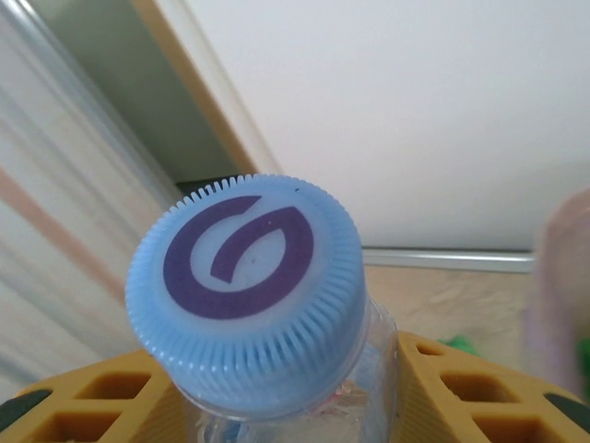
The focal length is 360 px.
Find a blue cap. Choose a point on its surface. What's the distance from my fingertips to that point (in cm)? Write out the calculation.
Where the fingertips would meet: at (295, 350), depth ≈ 9.4 cm
Blue cap: at (246, 297), depth ≈ 6.2 cm
Ahead = object depth - fingertip depth = 6.2 - 9.4 = -3.2 cm
Right of the fingertips ≈ -0.9 cm
Down from the fingertips ≈ -2.1 cm
Straight-line distance = sqrt(ahead^2 + right^2 + down^2) = sqrt((-3.2)^2 + (-0.9)^2 + (-2.1)^2) = 3.9 cm
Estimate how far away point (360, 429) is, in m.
0.07
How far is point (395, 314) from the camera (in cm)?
61.0
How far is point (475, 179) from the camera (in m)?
0.60
